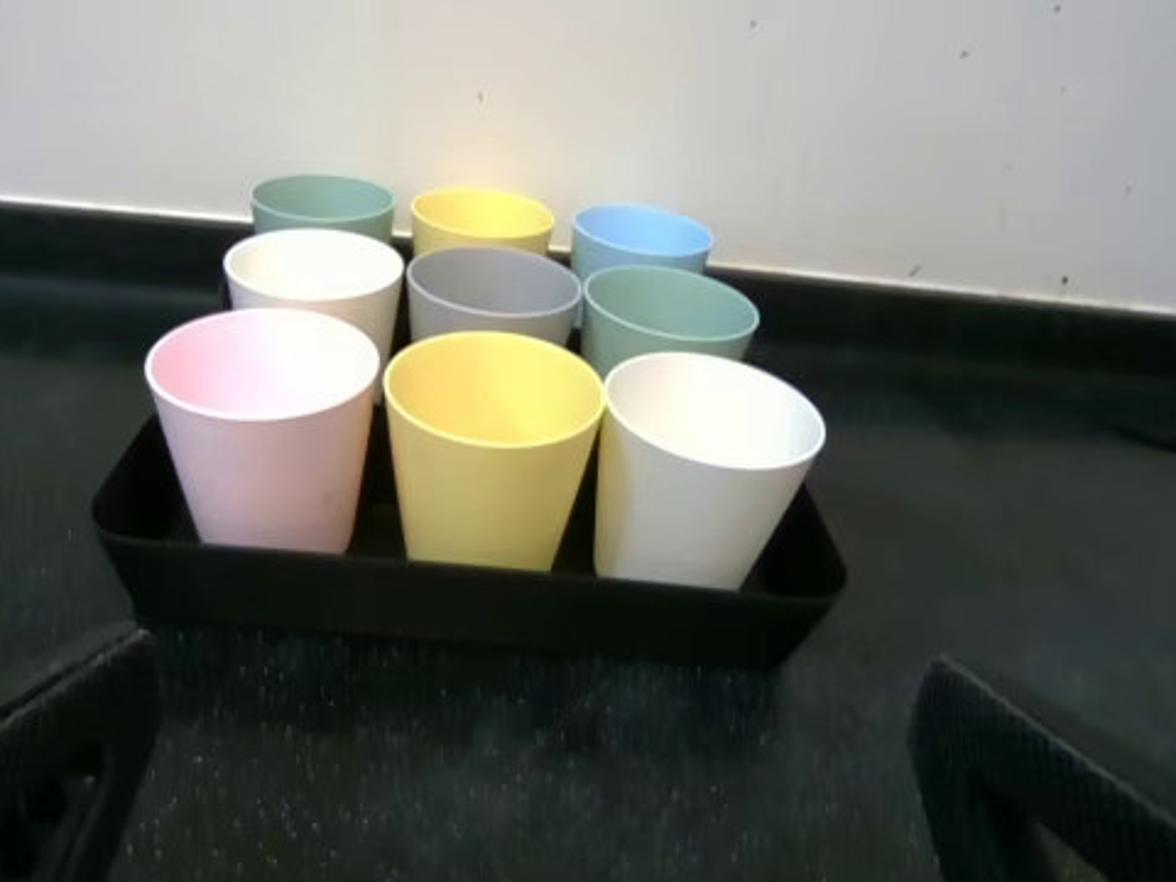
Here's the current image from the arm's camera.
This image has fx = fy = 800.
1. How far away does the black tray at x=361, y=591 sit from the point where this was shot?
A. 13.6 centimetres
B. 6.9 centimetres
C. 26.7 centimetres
C.
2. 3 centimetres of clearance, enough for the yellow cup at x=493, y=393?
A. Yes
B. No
B.
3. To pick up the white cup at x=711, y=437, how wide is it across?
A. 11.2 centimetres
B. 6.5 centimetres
B.
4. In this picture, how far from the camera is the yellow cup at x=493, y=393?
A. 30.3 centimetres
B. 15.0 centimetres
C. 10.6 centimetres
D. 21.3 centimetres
A.
